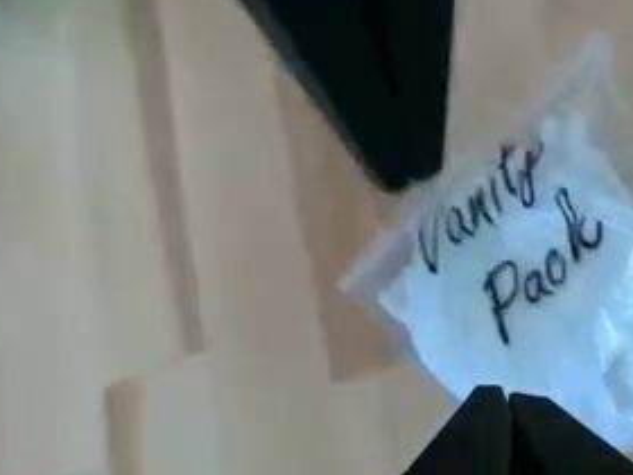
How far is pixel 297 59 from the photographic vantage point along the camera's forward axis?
3.75 inches

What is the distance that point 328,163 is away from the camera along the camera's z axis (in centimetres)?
23.6

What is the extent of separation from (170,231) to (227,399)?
6.5 cm

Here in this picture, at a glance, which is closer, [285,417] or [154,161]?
[285,417]

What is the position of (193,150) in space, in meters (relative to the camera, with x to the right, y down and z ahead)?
(-0.042, -0.030, 0.270)

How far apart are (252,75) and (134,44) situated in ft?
0.208

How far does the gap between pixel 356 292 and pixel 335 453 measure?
4.6cm

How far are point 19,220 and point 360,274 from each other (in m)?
0.157

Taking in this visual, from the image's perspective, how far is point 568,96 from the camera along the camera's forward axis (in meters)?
0.198

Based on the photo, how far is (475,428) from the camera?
3.34 inches

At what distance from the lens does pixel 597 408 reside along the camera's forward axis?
0.535 feet

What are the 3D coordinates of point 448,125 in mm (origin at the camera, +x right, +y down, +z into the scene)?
(40, -33, 217)

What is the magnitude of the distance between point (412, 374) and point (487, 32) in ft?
0.342

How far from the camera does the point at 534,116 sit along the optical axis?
0.660 ft

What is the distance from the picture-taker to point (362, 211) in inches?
8.80

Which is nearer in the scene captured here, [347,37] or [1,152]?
[347,37]

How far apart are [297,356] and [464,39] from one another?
0.108m

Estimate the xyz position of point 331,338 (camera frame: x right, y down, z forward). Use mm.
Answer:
(5, 30, 216)

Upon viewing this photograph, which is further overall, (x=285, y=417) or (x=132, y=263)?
(x=132, y=263)

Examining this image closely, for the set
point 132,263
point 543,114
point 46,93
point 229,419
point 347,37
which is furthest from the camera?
point 46,93

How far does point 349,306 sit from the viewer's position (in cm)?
21.6

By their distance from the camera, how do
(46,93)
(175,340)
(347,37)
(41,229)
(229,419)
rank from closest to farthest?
1. (347,37)
2. (229,419)
3. (175,340)
4. (41,229)
5. (46,93)

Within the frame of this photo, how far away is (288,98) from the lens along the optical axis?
0.253 meters
